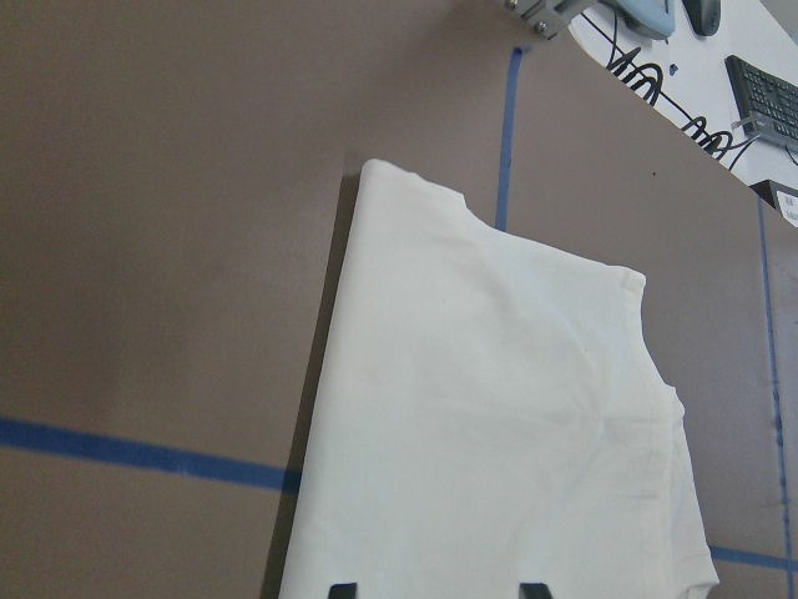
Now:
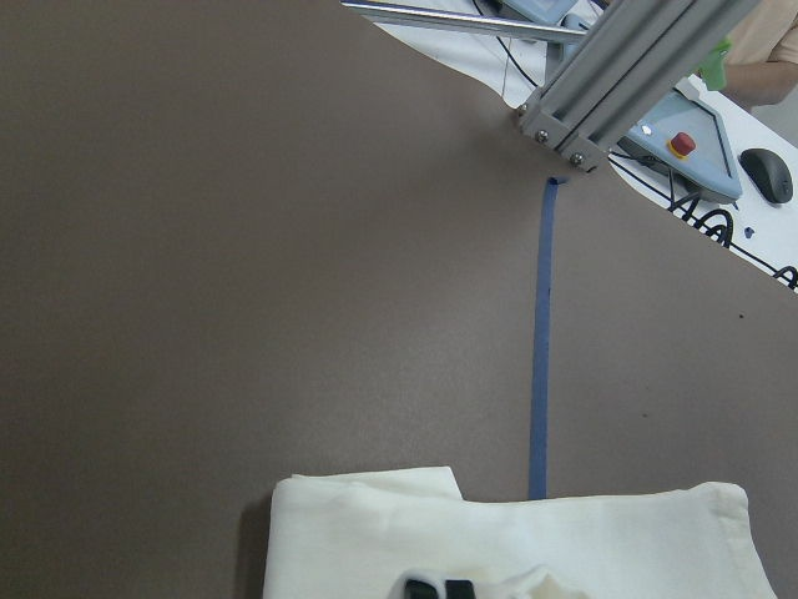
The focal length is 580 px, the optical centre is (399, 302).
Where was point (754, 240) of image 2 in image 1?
[676, 77]
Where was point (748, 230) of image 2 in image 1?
[673, 66]
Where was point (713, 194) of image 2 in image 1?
[650, 31]
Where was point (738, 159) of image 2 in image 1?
out of view
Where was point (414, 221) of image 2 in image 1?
[405, 104]
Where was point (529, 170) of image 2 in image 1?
[498, 38]
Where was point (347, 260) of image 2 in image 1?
[355, 149]
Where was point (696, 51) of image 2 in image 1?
out of view
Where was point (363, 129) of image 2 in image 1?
[356, 4]
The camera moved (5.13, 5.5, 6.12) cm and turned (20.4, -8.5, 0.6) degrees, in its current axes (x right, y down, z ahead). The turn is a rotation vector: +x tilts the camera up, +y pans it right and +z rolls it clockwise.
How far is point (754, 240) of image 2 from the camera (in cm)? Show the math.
Match in image 1: (676, 77)
Lens distortion: small
Corrected for the turn = (676, 77) rotated by (-20.4, 8.5, -0.6) degrees = (764, 282)
Disparity in y = 282 - 240 = 42 px
Pixels from centre = 282 - 302 = -20 px
Depth = (focal length * move down - pixels from centre * move ahead) / disparity = (580 * 5.5 - (-20) * 6.12) / 42 = (3190 - (-122.4)) / 42 = 3312.4 / 42 = 78.9 cm
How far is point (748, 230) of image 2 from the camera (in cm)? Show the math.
Match in image 1: (673, 66)
Lens distortion: small
Corrected for the turn = (673, 66) rotated by (-20.4, 8.5, -0.6) degrees = (759, 272)
Disparity in y = 272 - 230 = 42 px
Pixels from centre = 272 - 302 = -30 px
Depth = (focal length * move down - pixels from centre * move ahead) / disparity = (580 * 5.5 - (-30) * 6.12) / 42 = (3190 - (-183.6)) / 42 = 3373.6 / 42 = 80.3 cm
